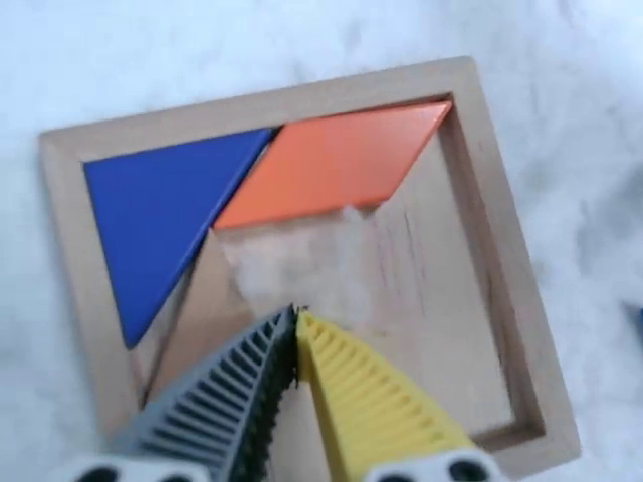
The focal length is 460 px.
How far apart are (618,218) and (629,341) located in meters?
0.04

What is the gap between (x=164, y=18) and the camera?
117 millimetres

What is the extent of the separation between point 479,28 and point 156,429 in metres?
0.13

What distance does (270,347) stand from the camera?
0.11 m

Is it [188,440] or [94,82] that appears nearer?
[188,440]

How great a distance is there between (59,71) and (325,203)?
0.241 feet

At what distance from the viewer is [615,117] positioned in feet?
0.45

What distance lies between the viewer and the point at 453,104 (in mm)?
127

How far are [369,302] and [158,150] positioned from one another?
69mm

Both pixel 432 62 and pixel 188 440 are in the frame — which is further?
pixel 432 62

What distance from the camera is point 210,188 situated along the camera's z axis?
11.7cm

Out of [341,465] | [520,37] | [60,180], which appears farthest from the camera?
[520,37]

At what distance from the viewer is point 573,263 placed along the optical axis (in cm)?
13.6

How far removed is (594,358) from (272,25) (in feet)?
0.44

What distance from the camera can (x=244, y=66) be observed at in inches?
4.77

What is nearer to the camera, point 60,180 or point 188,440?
point 188,440

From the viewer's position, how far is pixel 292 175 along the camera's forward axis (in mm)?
120

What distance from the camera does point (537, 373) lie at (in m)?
0.13

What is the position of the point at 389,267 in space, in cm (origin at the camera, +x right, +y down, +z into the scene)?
(2.2, 0.9, 12.7)

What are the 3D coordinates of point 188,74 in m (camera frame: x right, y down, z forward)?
(-0.032, -0.042, 0.119)

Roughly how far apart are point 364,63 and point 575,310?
9.5cm

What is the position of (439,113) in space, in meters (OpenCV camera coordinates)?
(0.035, -0.033, 0.126)

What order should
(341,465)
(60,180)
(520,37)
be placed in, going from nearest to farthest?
(341,465) → (60,180) → (520,37)
